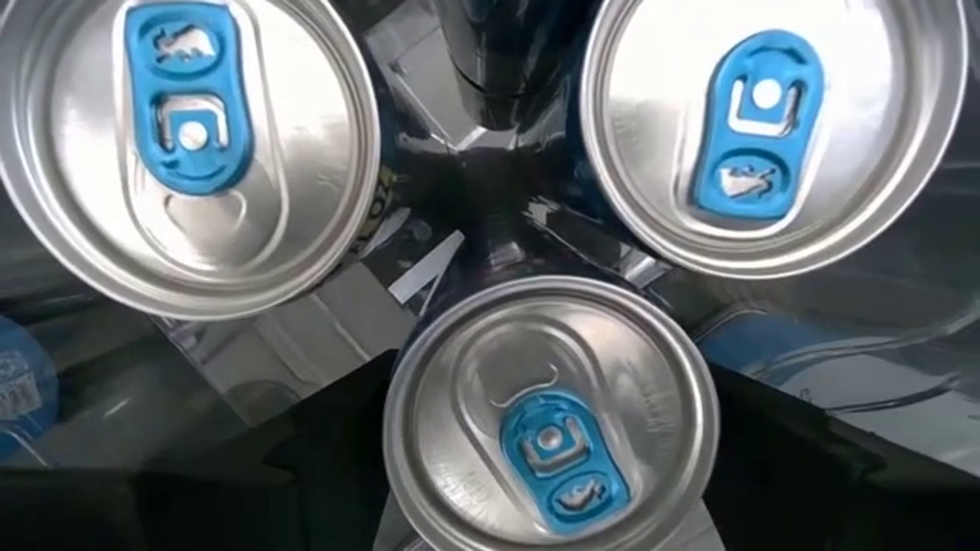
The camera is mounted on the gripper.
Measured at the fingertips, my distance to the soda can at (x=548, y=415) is 0.034 meters.
